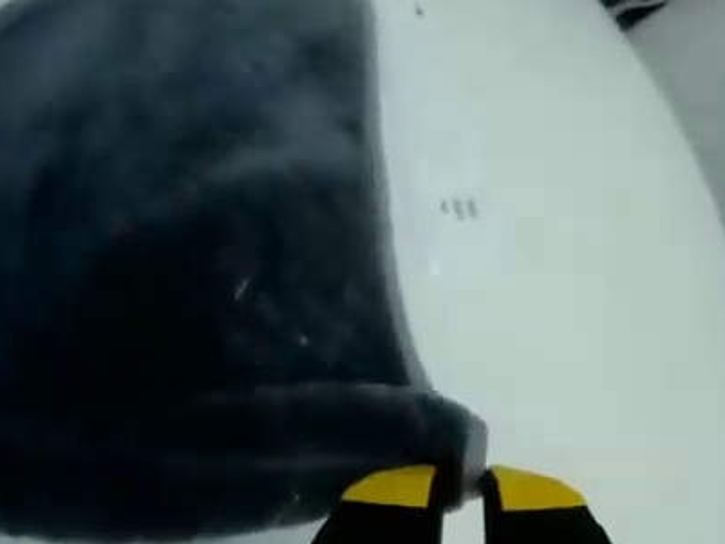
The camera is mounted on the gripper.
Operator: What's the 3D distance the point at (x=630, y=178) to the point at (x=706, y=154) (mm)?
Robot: 2093 mm
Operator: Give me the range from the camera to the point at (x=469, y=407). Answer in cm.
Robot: 17.1 cm
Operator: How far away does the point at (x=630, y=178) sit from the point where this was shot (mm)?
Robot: 318 mm
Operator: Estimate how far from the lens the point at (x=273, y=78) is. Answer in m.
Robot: 0.183 m
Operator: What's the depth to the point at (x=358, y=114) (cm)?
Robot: 20.0 cm
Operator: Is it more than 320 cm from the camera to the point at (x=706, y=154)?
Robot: No
